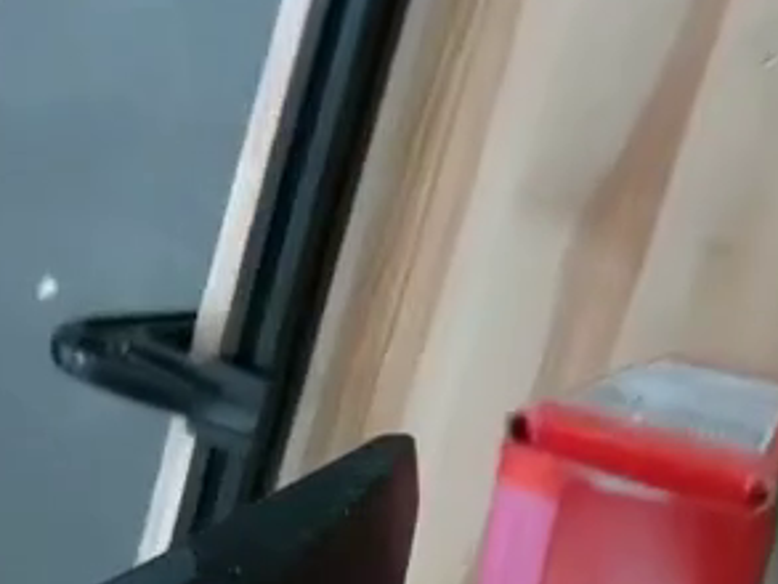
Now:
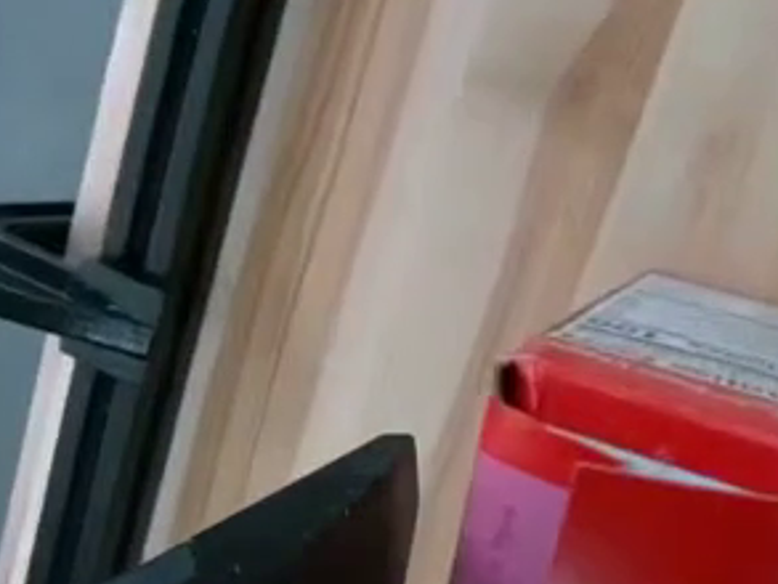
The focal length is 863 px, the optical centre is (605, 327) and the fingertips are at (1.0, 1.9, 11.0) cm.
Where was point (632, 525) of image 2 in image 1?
[600, 525]
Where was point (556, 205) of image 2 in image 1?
[587, 303]
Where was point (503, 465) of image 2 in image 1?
[512, 487]
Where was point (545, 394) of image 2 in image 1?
[542, 434]
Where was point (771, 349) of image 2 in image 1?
[739, 408]
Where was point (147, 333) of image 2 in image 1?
[253, 414]
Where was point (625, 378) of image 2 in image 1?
[602, 421]
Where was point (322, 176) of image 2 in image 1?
[397, 283]
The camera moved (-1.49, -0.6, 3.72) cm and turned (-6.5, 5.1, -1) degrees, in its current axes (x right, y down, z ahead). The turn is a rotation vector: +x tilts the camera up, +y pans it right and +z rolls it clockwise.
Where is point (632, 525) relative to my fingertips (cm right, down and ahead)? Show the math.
Same point in image 1: (600, 525)
Lens distortion: small
With the camera's turn undone = (600, 525) rotated by (6.5, -5.1, 1) degrees = (521, 424)
Parallax in x = 521 - 632 = -111 px
Pixels from centre = 521 - 605 = -84 px
Depth = (focal length * move right - pixels from centre * move ahead) / parallax = (863 * (-1.49) - (-84) * 3.72) / (-111) = (-1285.87 - (-312.48)) / (-111) = -973.39 / (-111) = 8.8 cm
Right of the camera = (x - centre x) * depth / focal length = (632 - 605) * 8.8 / 863 = 0.3 cm
Down from the camera = (y - centre y) * depth / focal length = (525 - 327) * 8.8 / 863 = 2.0 cm
Offset = (right, down, depth) - fingertips = (0.3, 2.0, 8.8) - (1.0, 1.9, 11.0) = (-0.7, 0.1, -2.2) cm
Between the fingers? yes
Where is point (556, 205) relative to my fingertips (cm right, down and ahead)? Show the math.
Same point in image 1: (587, 303)
Lens distortion: small
With the camera's turn undone = (587, 303) rotated by (6.5, -5.1, 1) degrees = (510, 203)
Parallax in x = 510 - 556 = -46 px
Pixels from centre = 510 - 605 = -95 px
Depth = (focal length * move right - pixels from centre * move ahead) / parallax = (863 * (-1.49) - (-95) * 3.72) / (-46) = (-1285.87 - (-353.4)) / (-46) = -932.47 / (-46) = 20.3 cm
Right of the camera = (x - centre x) * depth / focal length = (556 - 605) * 20.3 / 863 = -1.2 cm
Down from the camera = (y - centre y) * depth / focal length = (205 - 327) * 20.3 / 863 = -2.9 cm
Offset = (right, down, depth) - fingertips = (-1.2, -2.9, 20.3) - (1.0, 1.9, 11.0) = (-2.2, -4.8, 9.3) cm
Between the fingers? no
